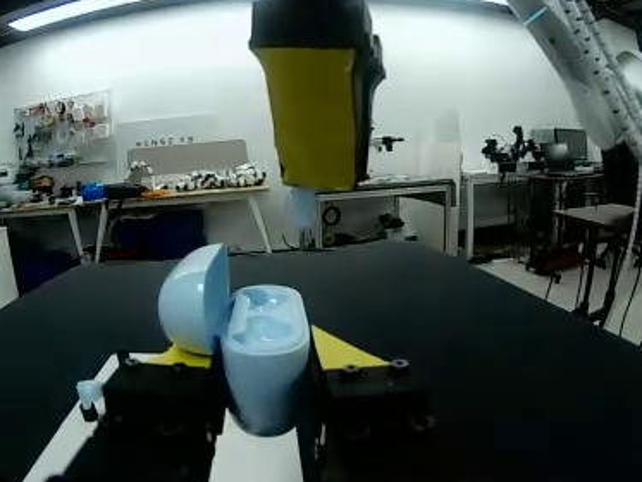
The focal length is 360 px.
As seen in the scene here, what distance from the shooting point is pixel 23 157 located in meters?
2.58

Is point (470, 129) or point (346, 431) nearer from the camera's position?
point (346, 431)

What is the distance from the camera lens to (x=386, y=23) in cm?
288.4

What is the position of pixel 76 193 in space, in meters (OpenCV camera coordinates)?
(-2.079, -0.356, 2.585)

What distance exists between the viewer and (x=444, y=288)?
0.45m

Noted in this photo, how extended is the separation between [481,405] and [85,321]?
422 mm

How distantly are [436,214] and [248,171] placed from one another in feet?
5.01

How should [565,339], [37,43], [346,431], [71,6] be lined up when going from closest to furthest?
[346,431], [565,339], [71,6], [37,43]

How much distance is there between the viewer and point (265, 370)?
83 mm

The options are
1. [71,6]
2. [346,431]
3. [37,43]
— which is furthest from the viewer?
[37,43]

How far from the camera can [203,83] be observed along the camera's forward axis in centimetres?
277.9

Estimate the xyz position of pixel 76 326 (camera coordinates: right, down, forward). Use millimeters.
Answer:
(-282, 112, 352)

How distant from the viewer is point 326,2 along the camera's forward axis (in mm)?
67

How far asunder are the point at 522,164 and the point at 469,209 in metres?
0.67

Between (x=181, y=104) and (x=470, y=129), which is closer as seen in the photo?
(x=181, y=104)

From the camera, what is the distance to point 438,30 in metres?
2.97

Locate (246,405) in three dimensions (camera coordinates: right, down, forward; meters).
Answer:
(-0.018, 0.045, 0.089)

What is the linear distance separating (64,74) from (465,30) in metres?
4.00

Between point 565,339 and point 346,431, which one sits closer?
point 346,431

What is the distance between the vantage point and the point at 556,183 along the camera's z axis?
9.128 ft

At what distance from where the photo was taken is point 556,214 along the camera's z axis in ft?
2.87

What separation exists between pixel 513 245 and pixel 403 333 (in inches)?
136.43

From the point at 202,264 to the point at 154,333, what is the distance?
309 mm
